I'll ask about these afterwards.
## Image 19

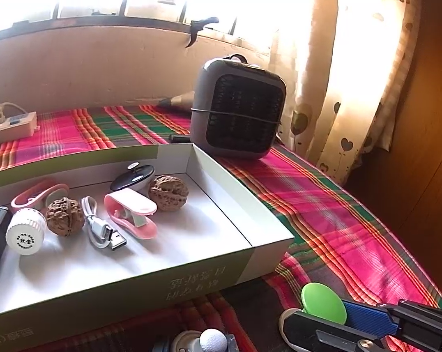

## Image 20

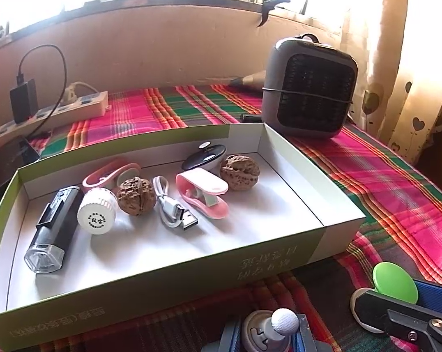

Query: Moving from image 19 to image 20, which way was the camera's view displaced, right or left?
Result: left
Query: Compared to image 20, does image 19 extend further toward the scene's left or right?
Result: right
